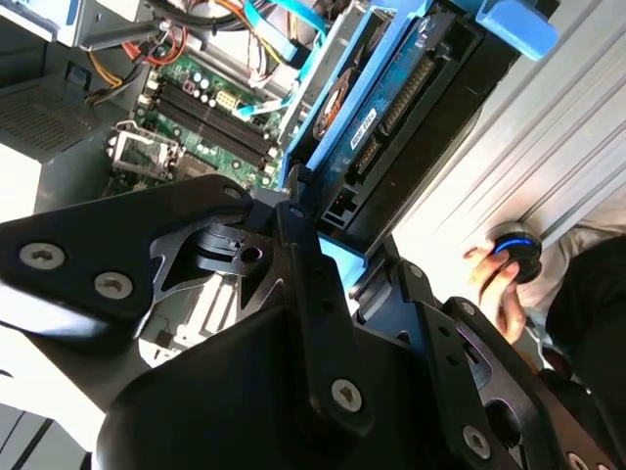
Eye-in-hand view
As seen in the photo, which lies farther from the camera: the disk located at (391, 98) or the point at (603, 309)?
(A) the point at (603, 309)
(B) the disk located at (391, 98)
A

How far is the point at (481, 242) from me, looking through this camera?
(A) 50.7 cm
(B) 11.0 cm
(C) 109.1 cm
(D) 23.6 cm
A

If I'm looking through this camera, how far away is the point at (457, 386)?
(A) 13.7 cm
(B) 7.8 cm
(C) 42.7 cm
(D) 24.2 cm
B

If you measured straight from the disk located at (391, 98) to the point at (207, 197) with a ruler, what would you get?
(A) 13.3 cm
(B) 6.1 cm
B

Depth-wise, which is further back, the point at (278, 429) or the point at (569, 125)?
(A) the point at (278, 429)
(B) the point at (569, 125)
B

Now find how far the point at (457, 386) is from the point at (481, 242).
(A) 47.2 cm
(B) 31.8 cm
A

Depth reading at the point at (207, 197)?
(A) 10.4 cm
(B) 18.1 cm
A

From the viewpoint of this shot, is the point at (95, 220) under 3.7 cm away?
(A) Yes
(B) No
B

